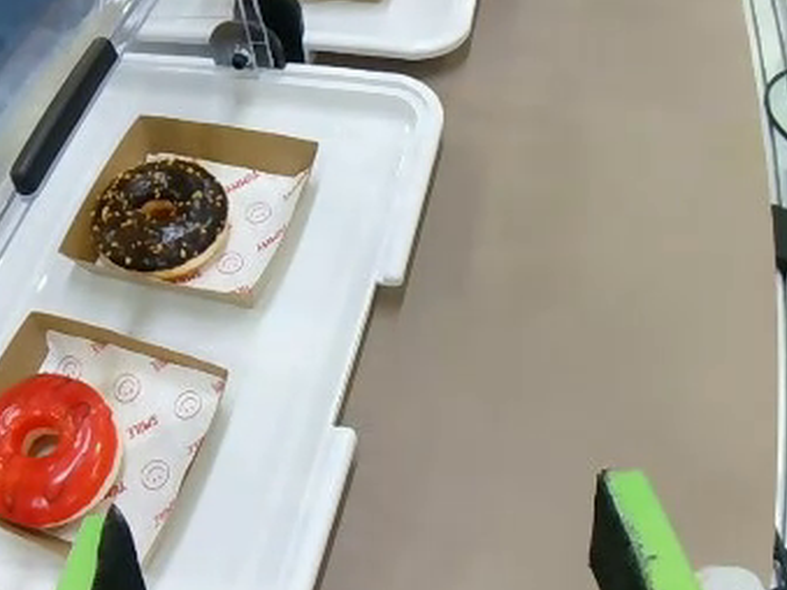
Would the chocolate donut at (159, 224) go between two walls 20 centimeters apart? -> yes
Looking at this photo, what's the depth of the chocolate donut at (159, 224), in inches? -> about 21.5 inches
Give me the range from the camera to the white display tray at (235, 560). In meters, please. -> about 0.433 meters
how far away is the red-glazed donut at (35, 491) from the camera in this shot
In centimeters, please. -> about 43.8 centimeters
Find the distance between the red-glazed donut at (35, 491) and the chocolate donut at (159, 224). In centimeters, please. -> about 19.3 centimeters
